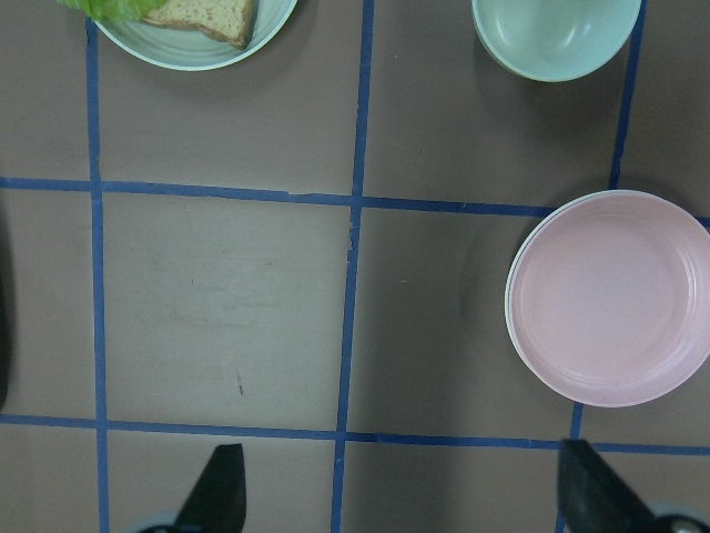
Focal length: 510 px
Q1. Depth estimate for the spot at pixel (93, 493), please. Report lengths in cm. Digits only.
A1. 53.8

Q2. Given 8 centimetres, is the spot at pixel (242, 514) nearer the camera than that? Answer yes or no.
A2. no

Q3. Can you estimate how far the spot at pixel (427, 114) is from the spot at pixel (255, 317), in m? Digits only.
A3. 0.255

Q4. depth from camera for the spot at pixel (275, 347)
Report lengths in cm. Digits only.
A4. 51.3

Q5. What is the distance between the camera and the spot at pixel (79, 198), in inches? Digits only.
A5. 19.0

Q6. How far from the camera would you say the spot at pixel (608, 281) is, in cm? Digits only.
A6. 50.3

